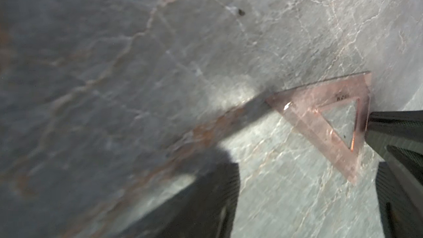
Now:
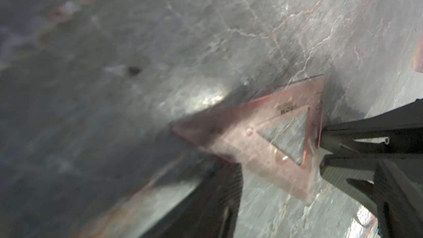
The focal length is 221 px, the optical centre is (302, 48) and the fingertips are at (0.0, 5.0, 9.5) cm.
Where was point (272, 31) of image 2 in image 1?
[331, 1]
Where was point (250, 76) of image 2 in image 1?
[313, 36]
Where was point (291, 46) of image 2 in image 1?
[345, 18]
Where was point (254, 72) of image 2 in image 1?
[316, 34]
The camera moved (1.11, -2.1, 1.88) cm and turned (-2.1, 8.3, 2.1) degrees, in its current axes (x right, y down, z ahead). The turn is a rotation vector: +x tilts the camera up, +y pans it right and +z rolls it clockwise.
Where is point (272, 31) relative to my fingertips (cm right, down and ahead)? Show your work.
In image 1: (331, 1)
Lens distortion: small
Without the rotation = (331, 1) rotated by (2.1, -8.3, -2.1) degrees = (297, -8)
Shift in y = -8 - 31 = -39 px
Pixels from centre = -8 - 48 = -56 px
Depth = (focal length · move down - pixels from centre · move ahead) / shift = (221 · (-2.1) - (-56) · 1.88) / (-39) = (-464.1 - (-105.28)) / (-39) = -358.82 / (-39) = 9.2 cm
Right of the camera = (x - centre x) · depth / focal length = (272 - 302) · 9.2 / 221 = -1.2 cm
Down from the camera = (y - centre y) · depth / focal length = (31 - 48) · 9.2 / 221 = -0.7 cm
From the fingertips = (right, down, depth) - fingertips = (-1.2, -0.7, 9.2) - (0.0, 5.0, 9.5) = (-1.2, -5.7, -0.3) cm
Is that point where the fingertips would close? no
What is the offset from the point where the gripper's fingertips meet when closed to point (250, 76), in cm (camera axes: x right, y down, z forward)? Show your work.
In image 1: (313, 36)
Lens distortion: small
Without the rotation = (313, 36) rotated by (2.1, -8.3, -2.1) degrees = (280, 28)
Shift in y = 28 - 76 = -48 px
Pixels from centre = 28 - 48 = -20 px
Depth = (focal length · move down - pixels from centre · move ahead) / shift = (221 · (-2.1) - (-20) · 1.88) / (-48) = (-464.1 - (-37.6)) / (-48) = -426.5 / (-48) = 8.9 cm
Right of the camera = (x - centre x) · depth / focal length = (250 - 302) · 8.9 / 221 = -2.1 cm
Down from the camera = (y - centre y) · depth / focal length = (76 - 48) · 8.9 / 221 = 1.1 cm
From the fingertips = (right, down, depth) - fingertips = (-2.1, 1.1, 8.9) - (0.0, 5.0, 9.5) = (-2.1, -3.9, -0.6) cm
Is that point where the fingertips would close? no
